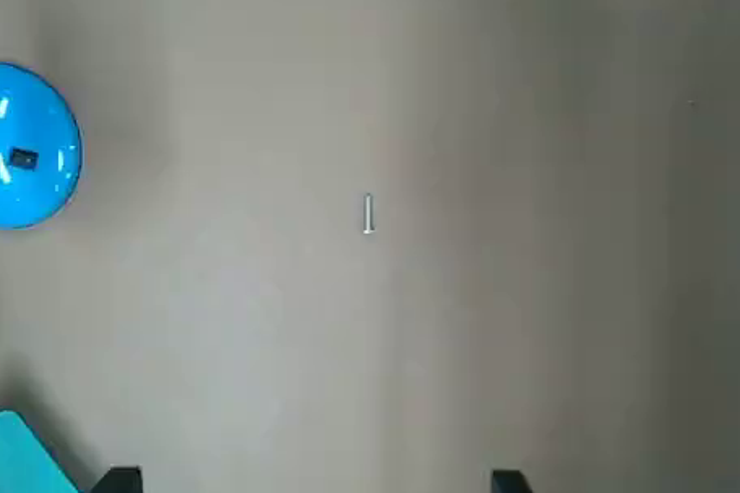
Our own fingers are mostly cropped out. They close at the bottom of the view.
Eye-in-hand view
Q1. What's the camera depth reading for the long screw at <369, 213>? No need to be exact.
A1. 22 inches

Q2. Camera view: the long screw at <369, 213> left or right of the gripper?
A2. right

Q3. Along the gripper frame's vertical axis, how far is the long screw at <369, 213> from where the gripper points? No need to be exact.
A3. 2 inches up

